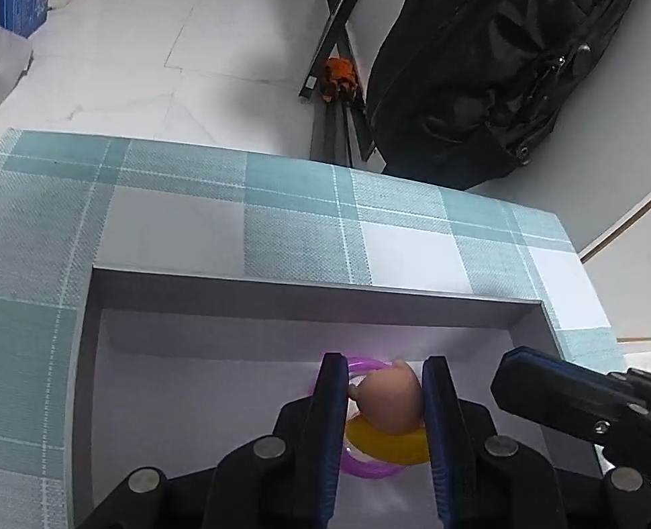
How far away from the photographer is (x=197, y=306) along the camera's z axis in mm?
133

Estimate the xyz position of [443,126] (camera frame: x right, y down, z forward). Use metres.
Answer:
(0.131, -0.159, 0.441)

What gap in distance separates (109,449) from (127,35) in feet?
4.009

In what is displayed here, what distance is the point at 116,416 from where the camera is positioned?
139 mm

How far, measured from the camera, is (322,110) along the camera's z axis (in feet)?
3.384

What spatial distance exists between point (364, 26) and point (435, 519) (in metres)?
1.251

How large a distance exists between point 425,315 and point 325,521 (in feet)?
0.349

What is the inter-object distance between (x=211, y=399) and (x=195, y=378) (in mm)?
11

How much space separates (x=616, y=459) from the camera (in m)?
0.089

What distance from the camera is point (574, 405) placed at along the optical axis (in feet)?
0.334

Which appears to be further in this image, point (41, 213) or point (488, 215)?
point (488, 215)

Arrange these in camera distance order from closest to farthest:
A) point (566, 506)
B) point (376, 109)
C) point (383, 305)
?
point (566, 506)
point (383, 305)
point (376, 109)

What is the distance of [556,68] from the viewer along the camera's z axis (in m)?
0.335

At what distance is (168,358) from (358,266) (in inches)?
4.53

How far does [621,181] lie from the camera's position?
0.348m

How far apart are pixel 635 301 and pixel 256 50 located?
46.84 inches

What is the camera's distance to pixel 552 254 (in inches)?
11.93

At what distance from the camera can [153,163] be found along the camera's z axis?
21.7 centimetres

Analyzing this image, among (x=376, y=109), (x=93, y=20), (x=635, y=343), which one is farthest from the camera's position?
(x=93, y=20)

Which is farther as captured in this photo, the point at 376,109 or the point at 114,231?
the point at 376,109

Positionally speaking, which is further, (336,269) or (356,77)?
(356,77)

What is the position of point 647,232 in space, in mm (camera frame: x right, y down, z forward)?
(374, -39, 377)

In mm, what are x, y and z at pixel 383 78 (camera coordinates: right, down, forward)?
(75, -259, 532)
